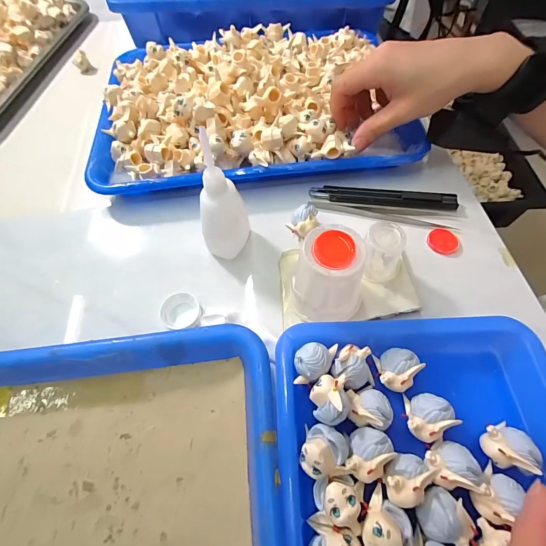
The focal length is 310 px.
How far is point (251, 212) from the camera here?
0.297 meters

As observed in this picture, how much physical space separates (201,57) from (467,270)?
0.357m

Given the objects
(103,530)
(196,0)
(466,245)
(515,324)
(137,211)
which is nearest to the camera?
(103,530)

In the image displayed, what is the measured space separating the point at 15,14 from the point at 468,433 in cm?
68.3

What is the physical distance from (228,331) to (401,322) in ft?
0.392

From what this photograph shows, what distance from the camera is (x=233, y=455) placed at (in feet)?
0.646

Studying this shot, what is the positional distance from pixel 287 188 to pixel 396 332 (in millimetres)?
175

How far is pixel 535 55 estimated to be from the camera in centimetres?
22.2

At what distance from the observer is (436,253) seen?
0.880ft

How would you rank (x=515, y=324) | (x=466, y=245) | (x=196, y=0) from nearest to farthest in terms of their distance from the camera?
(x=515, y=324), (x=466, y=245), (x=196, y=0)

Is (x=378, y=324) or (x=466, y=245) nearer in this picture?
(x=378, y=324)

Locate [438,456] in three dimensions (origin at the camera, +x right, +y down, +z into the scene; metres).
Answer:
(0.096, 0.106, 0.178)

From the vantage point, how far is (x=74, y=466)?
0.195 m

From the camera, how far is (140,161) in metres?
0.304

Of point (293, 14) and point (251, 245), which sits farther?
point (293, 14)

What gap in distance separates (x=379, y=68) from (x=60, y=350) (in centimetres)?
32.1

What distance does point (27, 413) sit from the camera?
212 millimetres

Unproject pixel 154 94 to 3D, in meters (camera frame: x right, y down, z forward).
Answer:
(-0.131, -0.197, 0.341)

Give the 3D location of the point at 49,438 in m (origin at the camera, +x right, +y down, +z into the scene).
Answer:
(-0.148, 0.109, 0.204)

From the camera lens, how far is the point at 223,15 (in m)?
0.410

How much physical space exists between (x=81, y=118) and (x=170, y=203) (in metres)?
0.218

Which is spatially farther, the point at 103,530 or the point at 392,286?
the point at 392,286

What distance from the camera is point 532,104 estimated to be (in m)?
0.245
